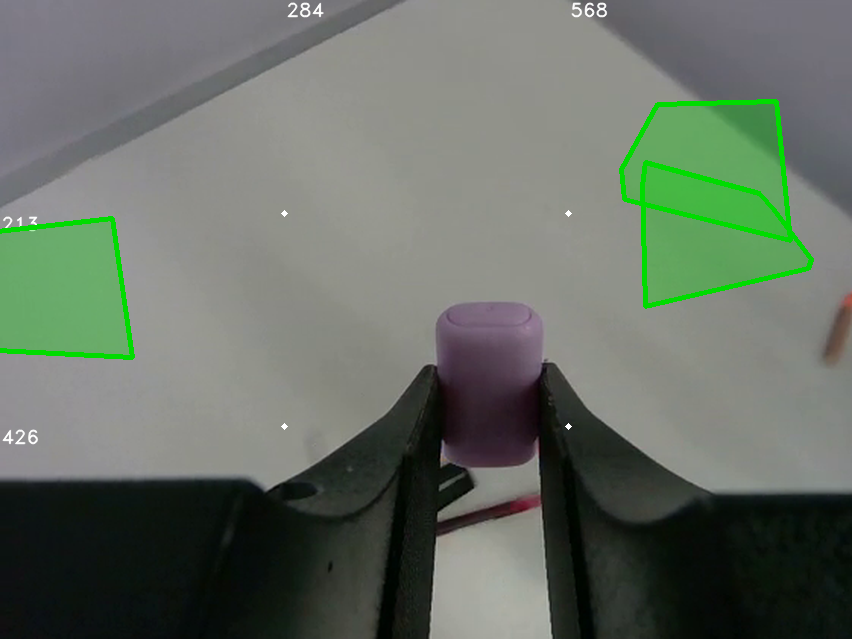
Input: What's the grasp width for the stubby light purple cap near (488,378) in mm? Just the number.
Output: 22
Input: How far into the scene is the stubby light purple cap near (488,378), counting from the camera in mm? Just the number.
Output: 129
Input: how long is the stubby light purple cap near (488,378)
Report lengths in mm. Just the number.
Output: 39
